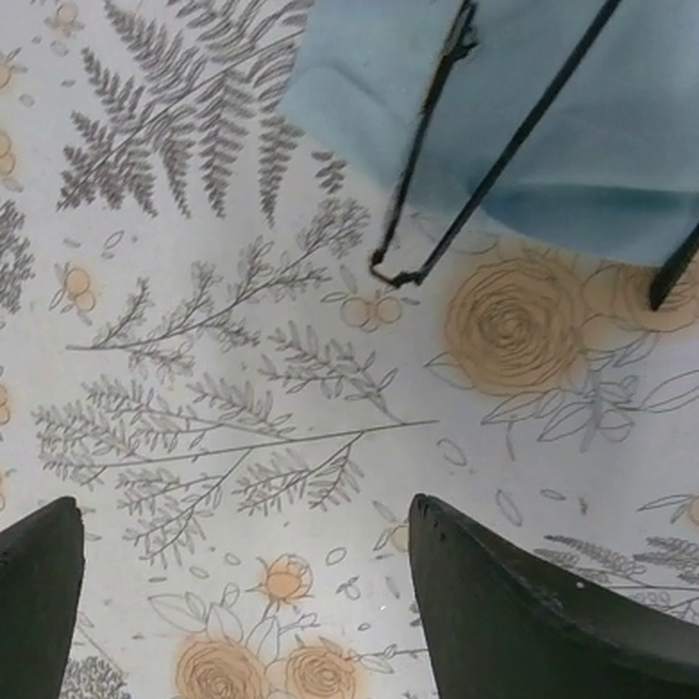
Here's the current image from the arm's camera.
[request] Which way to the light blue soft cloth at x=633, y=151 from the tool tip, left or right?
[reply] right
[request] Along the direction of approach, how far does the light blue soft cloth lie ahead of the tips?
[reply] about 94 mm
